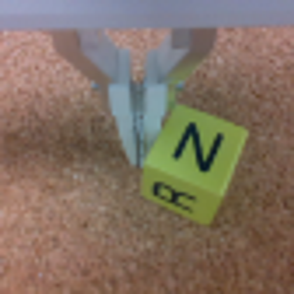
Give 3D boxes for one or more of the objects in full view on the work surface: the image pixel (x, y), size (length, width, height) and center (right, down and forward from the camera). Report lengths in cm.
- yellow letter cube: [190, 166]; [5.2, 3.7, 3.8]; [2.2, 0.3, 16.9] cm

